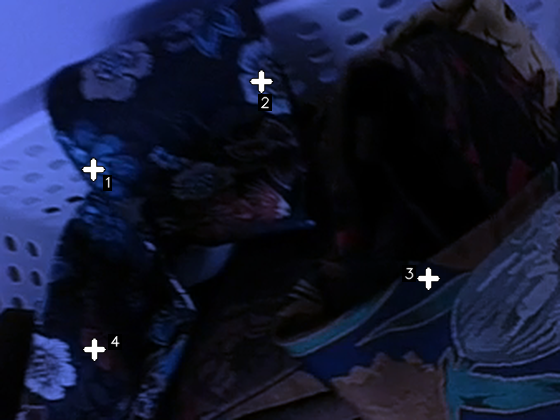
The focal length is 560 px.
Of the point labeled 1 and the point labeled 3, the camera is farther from the point labeled 1.
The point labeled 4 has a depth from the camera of 8 in.
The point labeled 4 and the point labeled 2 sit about 5 in from each other.
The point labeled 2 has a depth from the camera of 7 in.
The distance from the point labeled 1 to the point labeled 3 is 4 in.
